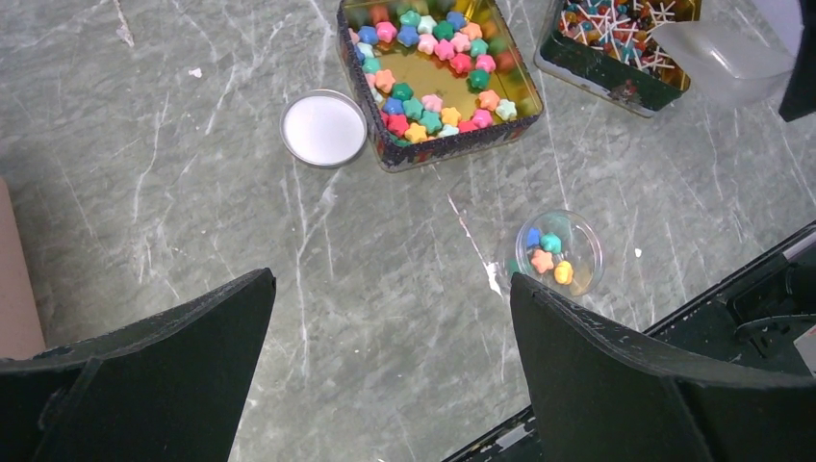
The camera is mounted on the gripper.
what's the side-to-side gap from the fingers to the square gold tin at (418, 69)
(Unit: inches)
0.6 to the right

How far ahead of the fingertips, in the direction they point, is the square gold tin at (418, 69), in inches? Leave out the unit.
13.9

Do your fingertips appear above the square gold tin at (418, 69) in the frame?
no

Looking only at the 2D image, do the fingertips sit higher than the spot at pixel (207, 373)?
yes

